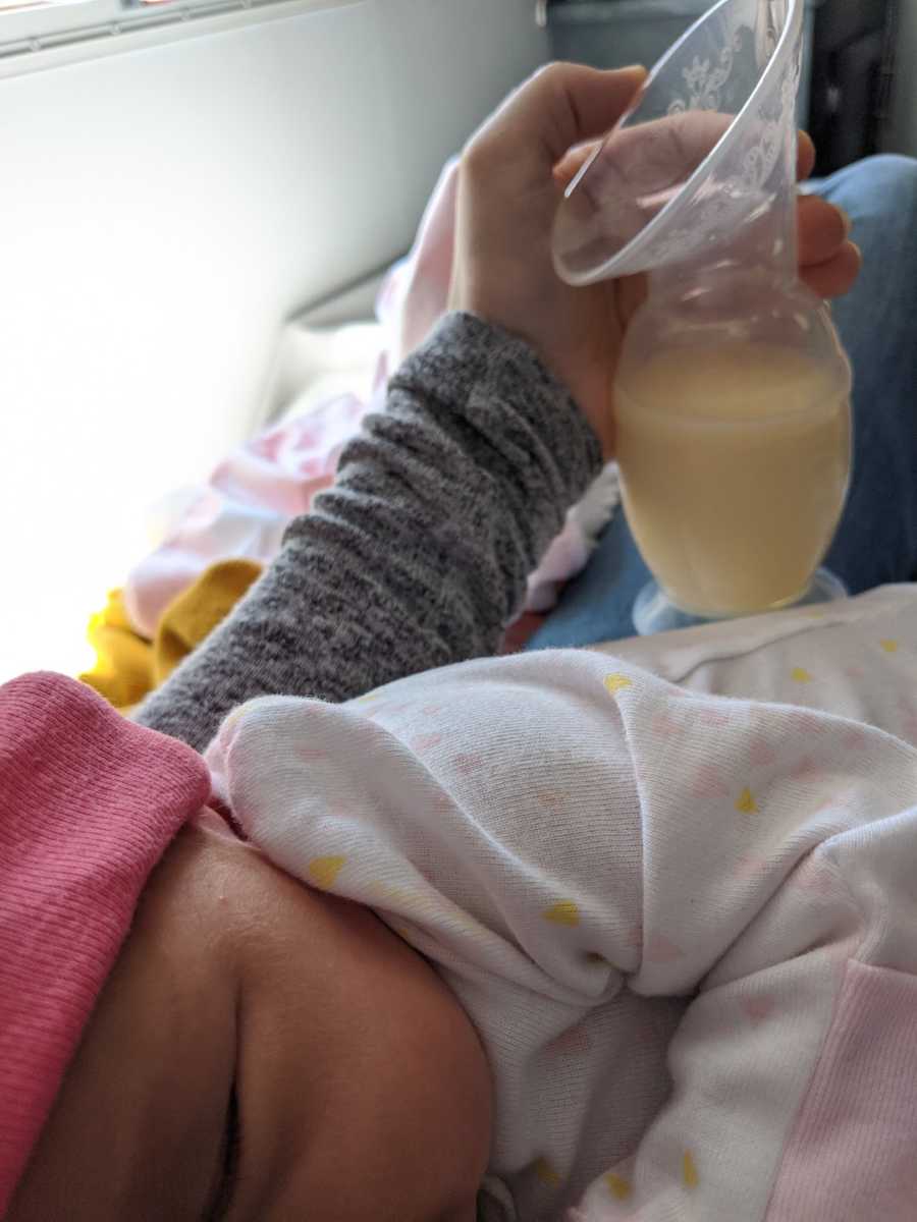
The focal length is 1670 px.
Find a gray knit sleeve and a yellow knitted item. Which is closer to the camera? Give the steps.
Gray knit sleeve: pixel (403, 538), depth: about 68.6 cm
Yellow knitted item: pixel (172, 633), depth: about 82.6 cm
Comparison: 68.6 < 82.6
Closer to the camera: gray knit sleeve
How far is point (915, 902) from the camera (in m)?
0.53
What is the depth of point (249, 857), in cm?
52.9
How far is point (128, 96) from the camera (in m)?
0.94
